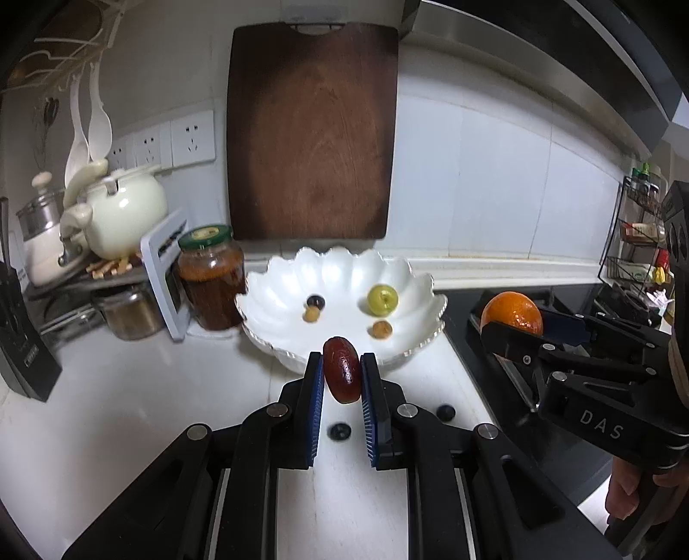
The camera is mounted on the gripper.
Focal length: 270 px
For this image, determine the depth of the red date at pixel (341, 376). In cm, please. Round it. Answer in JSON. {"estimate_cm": 11}
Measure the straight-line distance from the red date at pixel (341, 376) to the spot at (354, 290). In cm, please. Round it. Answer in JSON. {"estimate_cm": 36}
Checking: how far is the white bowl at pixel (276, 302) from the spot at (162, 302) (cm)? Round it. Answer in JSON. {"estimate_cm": 18}
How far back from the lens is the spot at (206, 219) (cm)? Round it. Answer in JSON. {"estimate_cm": 43}
